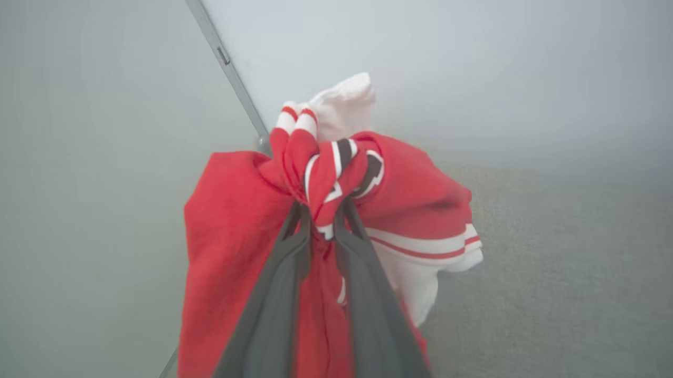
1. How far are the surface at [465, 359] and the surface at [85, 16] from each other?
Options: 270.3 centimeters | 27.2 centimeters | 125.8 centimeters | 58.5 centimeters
58.5 centimeters
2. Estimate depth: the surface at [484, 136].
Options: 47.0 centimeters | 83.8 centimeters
47.0 centimeters
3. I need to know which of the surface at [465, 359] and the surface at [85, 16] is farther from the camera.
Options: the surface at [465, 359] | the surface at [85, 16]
the surface at [85, 16]
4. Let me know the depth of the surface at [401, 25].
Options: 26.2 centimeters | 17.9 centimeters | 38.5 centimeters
38.5 centimeters
